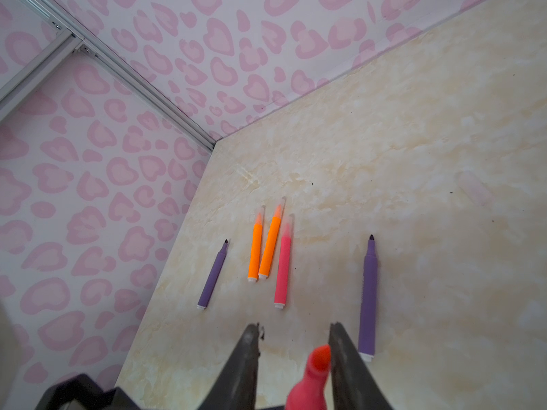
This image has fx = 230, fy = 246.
Input: Which way do you tap the inner purple pen seen at x=369, y=295, right or left in this view, to open the gap between it and the outer purple pen seen at x=212, y=274?
Output: right
Input: A curtain drawn across the picture starting from the right side would cover which first, the inner purple pen seen at x=369, y=295 or the capped pink-red pen seen at x=283, y=270?
Output: the inner purple pen
